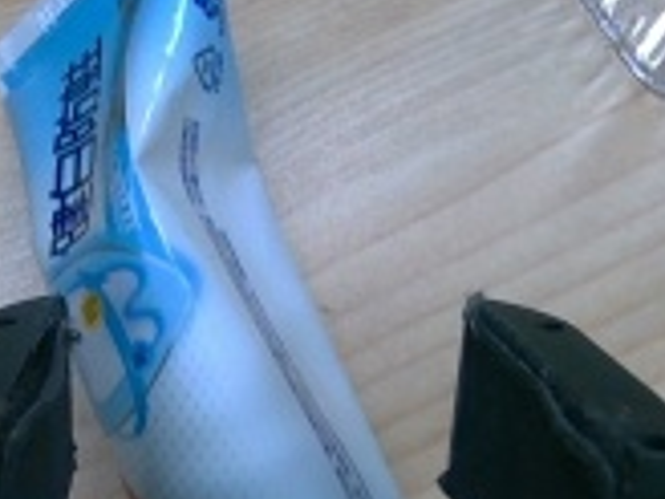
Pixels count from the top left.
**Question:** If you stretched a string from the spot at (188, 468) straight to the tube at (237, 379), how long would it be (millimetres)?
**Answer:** About 13 millimeters.

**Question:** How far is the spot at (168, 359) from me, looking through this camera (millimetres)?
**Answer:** About 116 millimeters.

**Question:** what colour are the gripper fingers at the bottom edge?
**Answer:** They're black.

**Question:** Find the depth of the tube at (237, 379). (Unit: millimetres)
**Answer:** About 116 millimeters.

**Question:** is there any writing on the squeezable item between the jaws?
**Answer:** Yes, there's writing printed on it.

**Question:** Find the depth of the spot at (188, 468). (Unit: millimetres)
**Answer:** About 113 millimeters.

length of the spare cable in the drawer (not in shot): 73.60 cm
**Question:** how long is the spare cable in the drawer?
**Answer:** The spare cable is 73.60 cm long.

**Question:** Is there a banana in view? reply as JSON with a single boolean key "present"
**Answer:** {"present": false}

